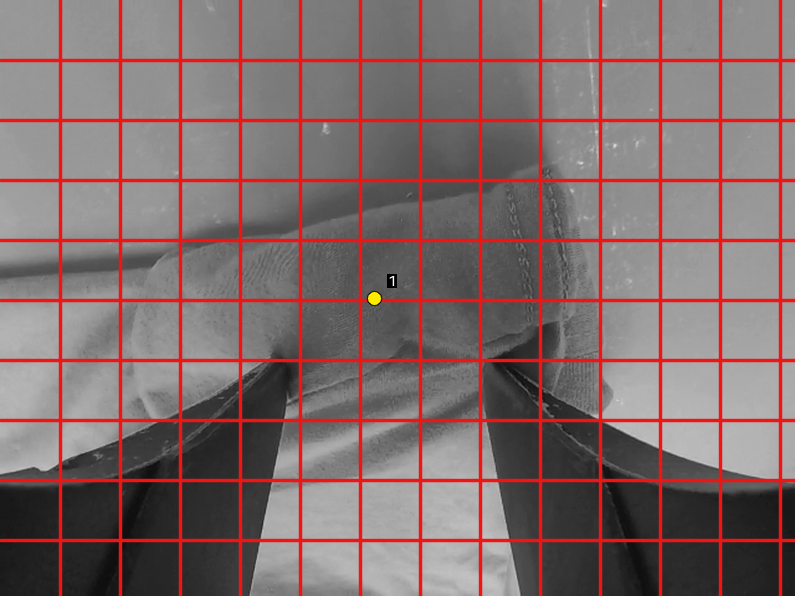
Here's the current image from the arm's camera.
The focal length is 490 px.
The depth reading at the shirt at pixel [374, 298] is 5 in.
